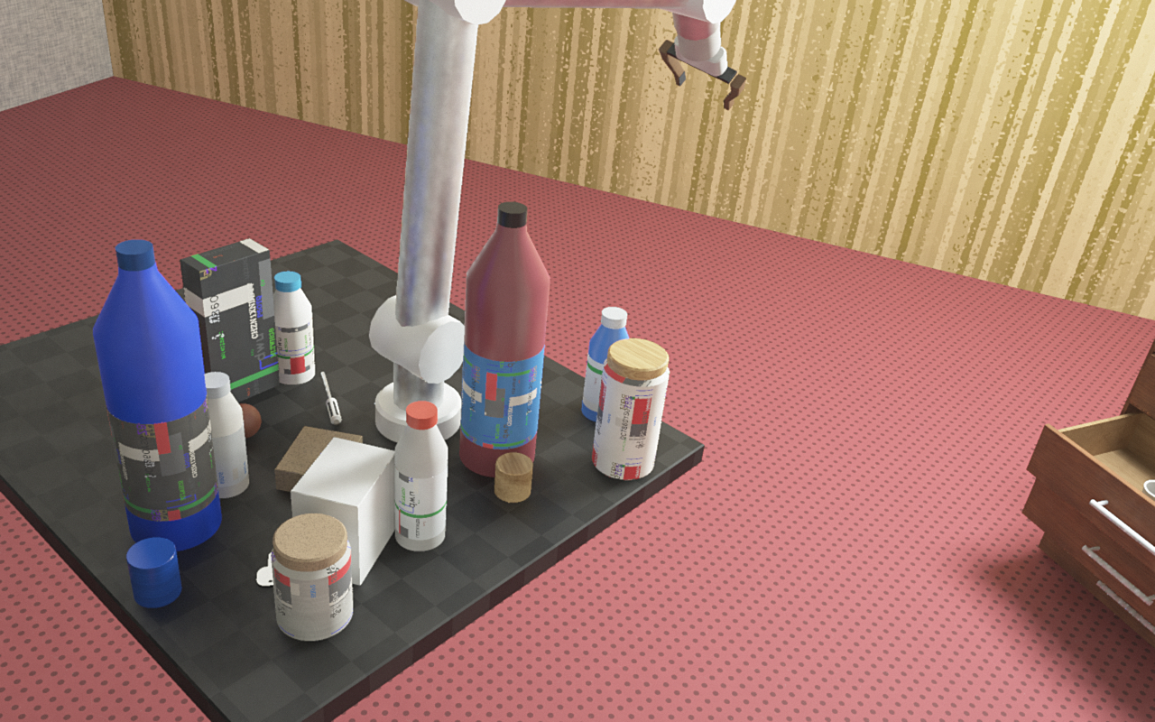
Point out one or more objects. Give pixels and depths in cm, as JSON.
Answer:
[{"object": "bottle", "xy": [503, 345], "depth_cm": 104.4}]

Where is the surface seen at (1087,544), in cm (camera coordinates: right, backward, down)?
(105.9, -207.8, 38.1)

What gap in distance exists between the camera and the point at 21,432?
3.689ft

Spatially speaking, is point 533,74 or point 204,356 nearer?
point 204,356

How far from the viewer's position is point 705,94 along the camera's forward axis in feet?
11.999

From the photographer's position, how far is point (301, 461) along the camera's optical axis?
1.083 m

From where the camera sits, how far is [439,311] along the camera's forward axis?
1.111 metres

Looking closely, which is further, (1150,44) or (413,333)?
(1150,44)

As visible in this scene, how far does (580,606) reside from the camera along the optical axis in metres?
2.060

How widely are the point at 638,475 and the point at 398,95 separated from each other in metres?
3.319

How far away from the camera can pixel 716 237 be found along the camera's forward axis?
370.1cm

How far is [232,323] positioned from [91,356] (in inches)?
9.69

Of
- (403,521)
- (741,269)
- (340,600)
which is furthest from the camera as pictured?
(741,269)

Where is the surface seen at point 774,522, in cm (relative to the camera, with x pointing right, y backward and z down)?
(46.1, -234.2, 37.9)

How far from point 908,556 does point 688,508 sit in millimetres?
509

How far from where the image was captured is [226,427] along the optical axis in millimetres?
1020

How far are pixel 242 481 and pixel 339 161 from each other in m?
3.117

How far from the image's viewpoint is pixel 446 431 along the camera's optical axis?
1175mm
